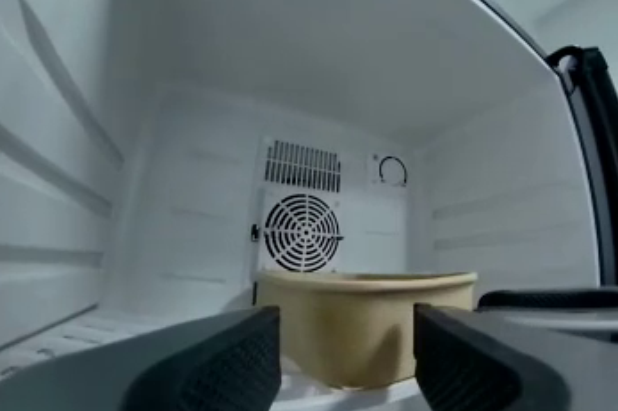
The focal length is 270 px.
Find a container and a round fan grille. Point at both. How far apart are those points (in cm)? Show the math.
Container: at (346, 324), depth ≈ 9.5 cm
Round fan grille: at (301, 230), depth ≈ 27.5 cm
Gap in the image plane ≈ 4.5 cm
Depth gap = 27.5 - 9.5 = 18.0 cm
Distance = √(gap in the image plane² + depth gap²) = √(4.5² + 18.0²) = 18.6 cm
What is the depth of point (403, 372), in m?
0.096
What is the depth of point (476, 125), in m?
0.300
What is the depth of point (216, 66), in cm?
23.0
